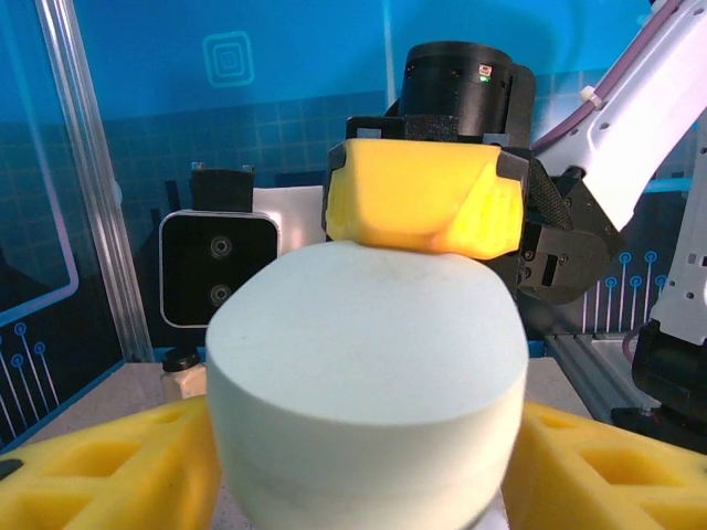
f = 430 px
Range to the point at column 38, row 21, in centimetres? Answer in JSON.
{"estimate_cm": 64.1}
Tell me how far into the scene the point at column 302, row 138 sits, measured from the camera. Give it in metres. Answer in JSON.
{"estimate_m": 0.673}
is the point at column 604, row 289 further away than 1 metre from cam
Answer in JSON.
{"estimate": false}
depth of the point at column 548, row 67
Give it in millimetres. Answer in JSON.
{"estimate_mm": 601}
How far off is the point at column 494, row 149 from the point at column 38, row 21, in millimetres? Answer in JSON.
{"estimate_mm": 819}
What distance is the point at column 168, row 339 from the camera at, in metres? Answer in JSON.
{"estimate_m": 0.807}
